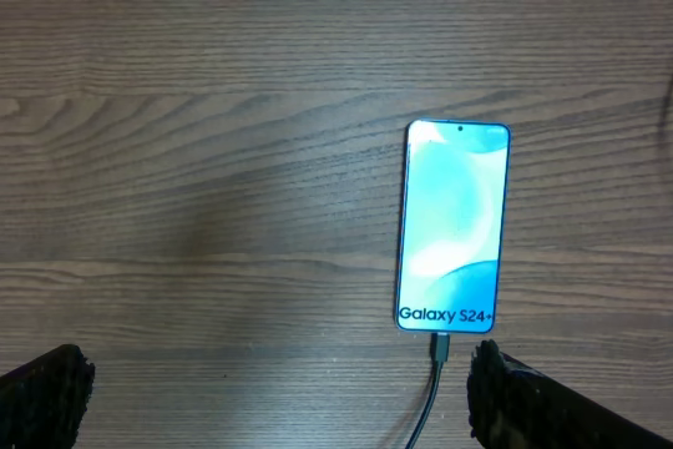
What's the range from the camera to the phone at 456,150?
29.5 cm
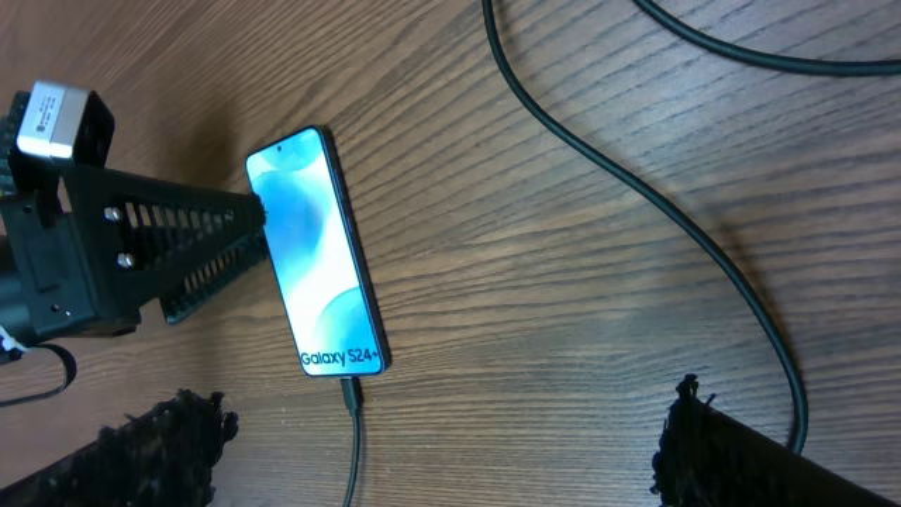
What's the range from the camera to the phone at 292,168?
28.7 cm
